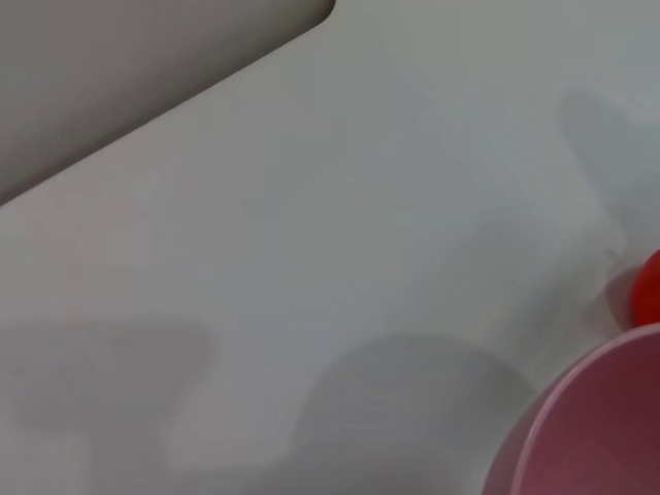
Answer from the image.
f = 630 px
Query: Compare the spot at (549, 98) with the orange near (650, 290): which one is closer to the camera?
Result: The orange near (650, 290)
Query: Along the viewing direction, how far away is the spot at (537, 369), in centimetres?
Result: 34.4 centimetres
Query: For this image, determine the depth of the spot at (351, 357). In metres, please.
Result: 0.330 metres
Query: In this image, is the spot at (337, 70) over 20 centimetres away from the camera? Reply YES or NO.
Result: YES
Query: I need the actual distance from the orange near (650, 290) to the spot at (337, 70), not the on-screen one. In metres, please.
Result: 0.239 metres
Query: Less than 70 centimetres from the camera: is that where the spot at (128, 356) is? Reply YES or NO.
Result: YES
